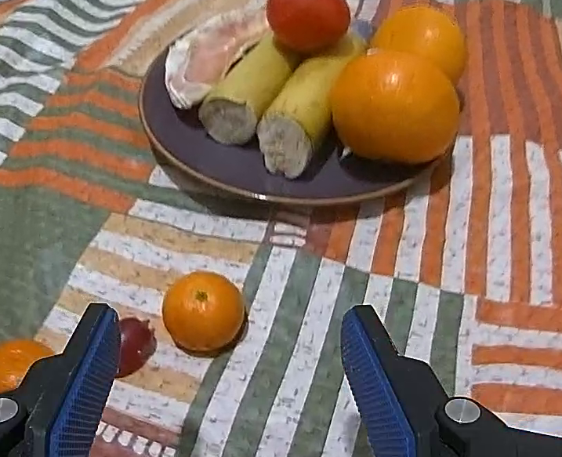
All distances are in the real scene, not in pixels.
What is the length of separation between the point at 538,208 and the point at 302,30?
0.164 meters

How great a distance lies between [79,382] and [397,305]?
0.160 meters

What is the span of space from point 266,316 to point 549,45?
32.4 cm

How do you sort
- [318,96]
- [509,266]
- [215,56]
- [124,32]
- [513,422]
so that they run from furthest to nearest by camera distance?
[124,32] → [215,56] → [318,96] → [509,266] → [513,422]

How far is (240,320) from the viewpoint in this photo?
0.652 ft

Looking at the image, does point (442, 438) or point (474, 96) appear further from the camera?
point (474, 96)

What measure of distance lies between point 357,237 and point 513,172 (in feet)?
0.336

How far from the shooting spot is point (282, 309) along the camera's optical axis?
214 mm

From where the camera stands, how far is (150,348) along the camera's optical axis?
197mm

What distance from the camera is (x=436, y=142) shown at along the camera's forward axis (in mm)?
226

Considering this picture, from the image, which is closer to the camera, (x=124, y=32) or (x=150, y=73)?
(x=150, y=73)

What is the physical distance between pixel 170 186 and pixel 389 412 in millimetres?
204

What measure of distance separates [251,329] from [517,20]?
338 mm

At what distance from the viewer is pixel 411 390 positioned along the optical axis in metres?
0.088

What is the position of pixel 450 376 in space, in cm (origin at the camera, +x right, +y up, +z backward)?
(7.3, -6.3, -19.3)

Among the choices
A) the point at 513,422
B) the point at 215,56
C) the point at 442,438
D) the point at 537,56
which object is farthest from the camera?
the point at 537,56

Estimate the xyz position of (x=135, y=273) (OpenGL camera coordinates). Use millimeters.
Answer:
(-71, -23, -229)

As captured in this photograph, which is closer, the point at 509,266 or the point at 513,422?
the point at 513,422

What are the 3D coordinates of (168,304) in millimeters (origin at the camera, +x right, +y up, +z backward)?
(-45, -31, -193)

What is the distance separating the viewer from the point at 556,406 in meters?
0.174

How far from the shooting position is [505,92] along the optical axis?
299 mm

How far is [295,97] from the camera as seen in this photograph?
0.246 m

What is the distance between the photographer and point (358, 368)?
107 mm
